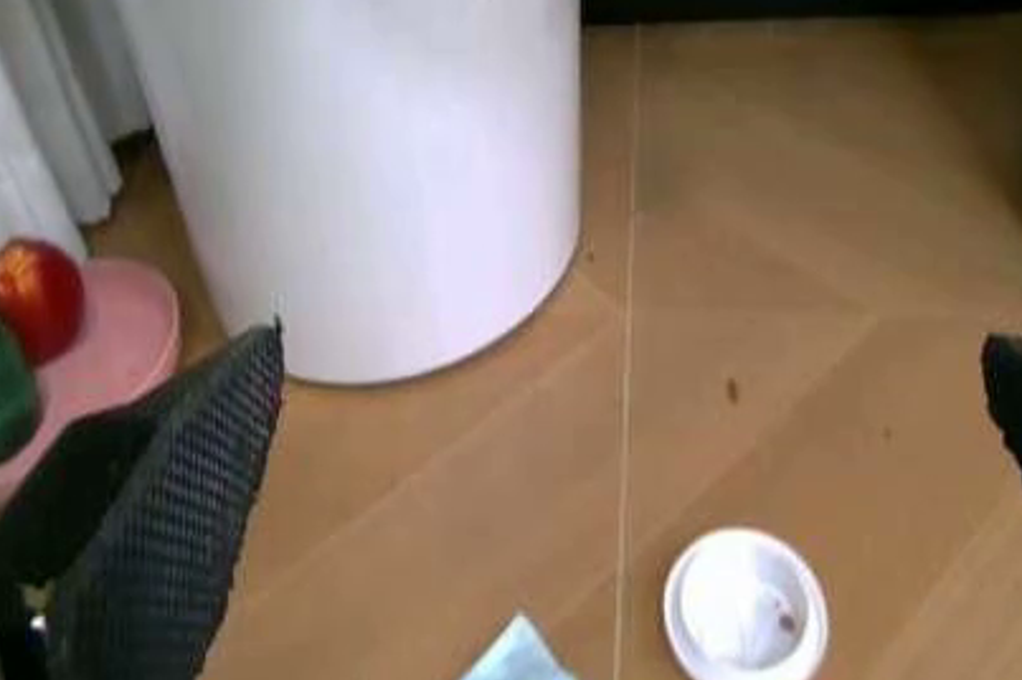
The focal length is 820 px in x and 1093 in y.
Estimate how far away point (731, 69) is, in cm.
102.6
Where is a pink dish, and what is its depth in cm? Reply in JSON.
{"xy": [128, 351], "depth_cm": 75.2}
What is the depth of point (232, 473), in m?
0.102
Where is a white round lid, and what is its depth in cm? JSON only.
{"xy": [746, 617], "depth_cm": 56.3}
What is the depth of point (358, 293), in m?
0.688
